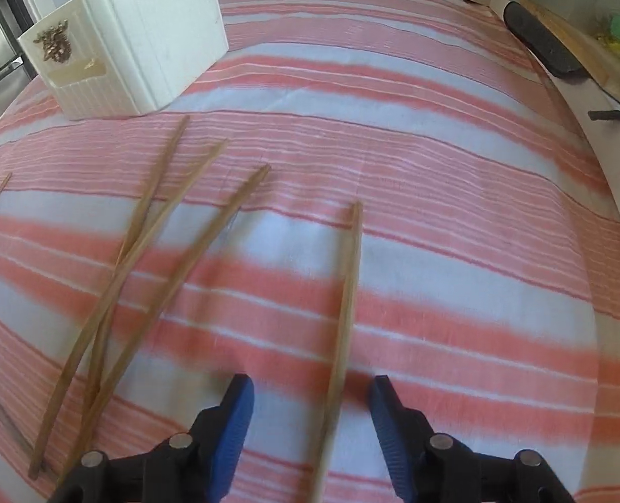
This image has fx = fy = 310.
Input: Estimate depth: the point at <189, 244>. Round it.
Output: Roughly 15 centimeters from the viewpoint.
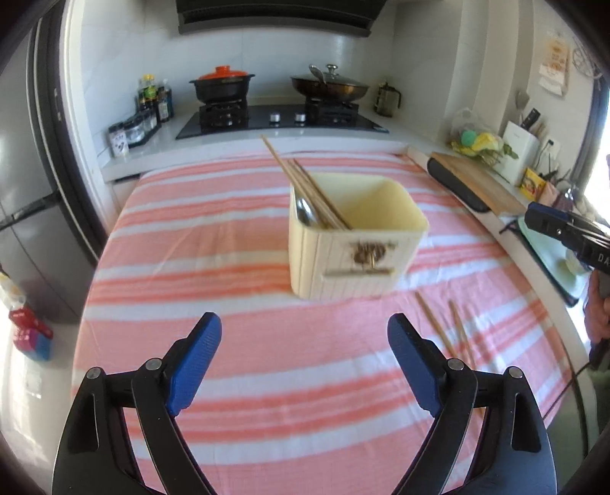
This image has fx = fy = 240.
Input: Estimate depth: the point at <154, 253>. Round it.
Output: Roughly 34 centimeters from the viewpoint.
